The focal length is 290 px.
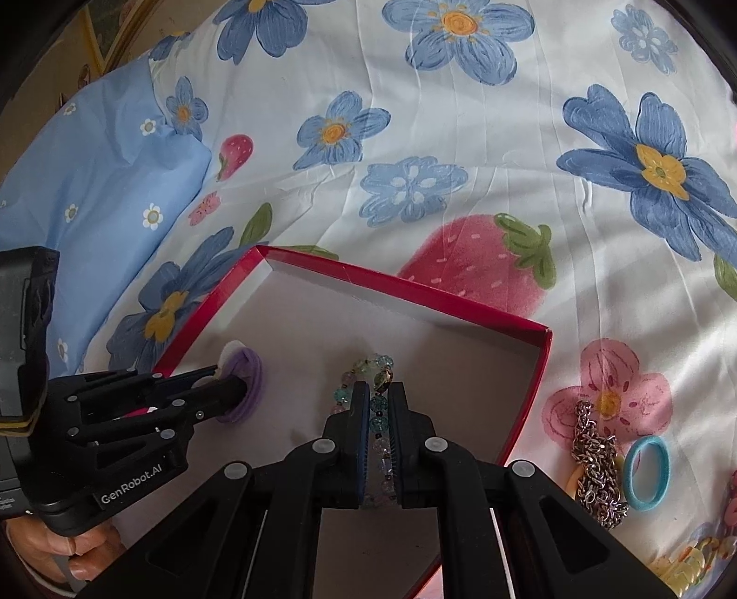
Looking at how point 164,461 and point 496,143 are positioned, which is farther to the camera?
point 496,143

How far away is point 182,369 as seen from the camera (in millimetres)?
181

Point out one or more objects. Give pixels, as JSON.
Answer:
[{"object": "light-blue pillow", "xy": [98, 191]}, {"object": "yellow trinket", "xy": [686, 567]}]

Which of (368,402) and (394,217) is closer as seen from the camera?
(368,402)

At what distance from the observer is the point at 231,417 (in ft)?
0.48

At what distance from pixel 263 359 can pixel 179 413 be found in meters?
0.07

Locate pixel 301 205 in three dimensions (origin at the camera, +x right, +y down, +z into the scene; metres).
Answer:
(-0.078, -0.110, 0.317)

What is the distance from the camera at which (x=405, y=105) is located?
0.30 meters

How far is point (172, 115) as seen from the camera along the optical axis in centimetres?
44.9

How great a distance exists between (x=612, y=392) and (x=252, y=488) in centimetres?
16.7

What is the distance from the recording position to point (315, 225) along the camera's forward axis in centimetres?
29.4

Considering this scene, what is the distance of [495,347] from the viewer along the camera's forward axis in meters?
0.12

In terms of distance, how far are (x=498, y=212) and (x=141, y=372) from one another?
0.40 m

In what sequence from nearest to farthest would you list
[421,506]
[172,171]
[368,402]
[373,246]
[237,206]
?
[421,506] → [368,402] → [373,246] → [237,206] → [172,171]

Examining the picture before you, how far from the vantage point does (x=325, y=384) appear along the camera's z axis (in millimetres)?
149

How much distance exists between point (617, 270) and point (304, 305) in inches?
8.68

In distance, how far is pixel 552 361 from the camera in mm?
134

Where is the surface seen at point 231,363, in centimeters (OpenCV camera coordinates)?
(-8.4, 3.8, 15.7)
